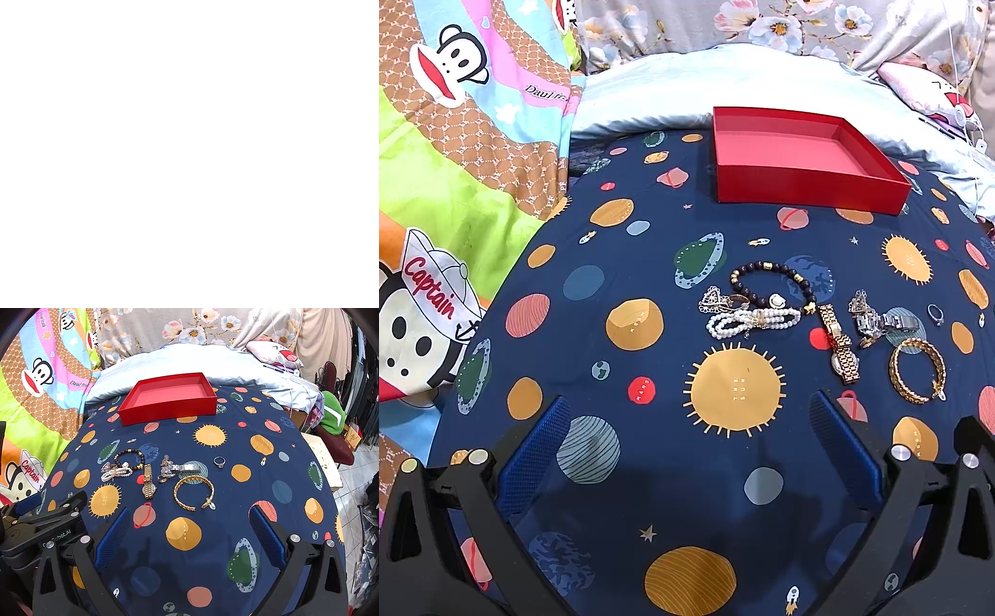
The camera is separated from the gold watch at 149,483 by 23 cm.
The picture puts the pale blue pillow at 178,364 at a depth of 61 cm.
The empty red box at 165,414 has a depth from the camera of 33 cm.
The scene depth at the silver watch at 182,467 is 24 cm.
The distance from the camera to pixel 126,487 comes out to 23 cm.
